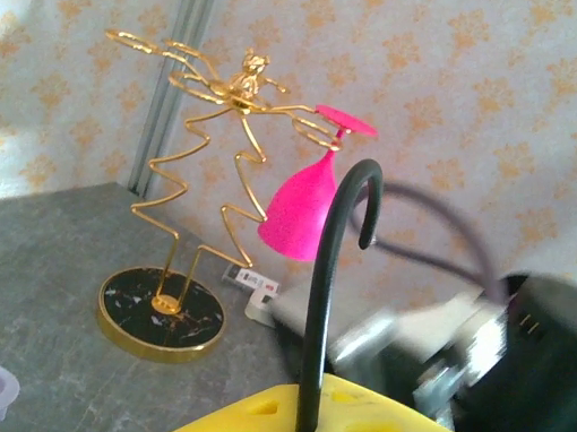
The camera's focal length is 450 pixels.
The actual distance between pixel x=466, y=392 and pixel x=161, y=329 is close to 40 centimetres.
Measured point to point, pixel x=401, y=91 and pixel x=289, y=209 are 27 centimetres apart.
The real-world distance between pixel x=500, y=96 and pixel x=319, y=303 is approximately 61 centimetres.
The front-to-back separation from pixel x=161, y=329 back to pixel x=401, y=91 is 14 centimetres.
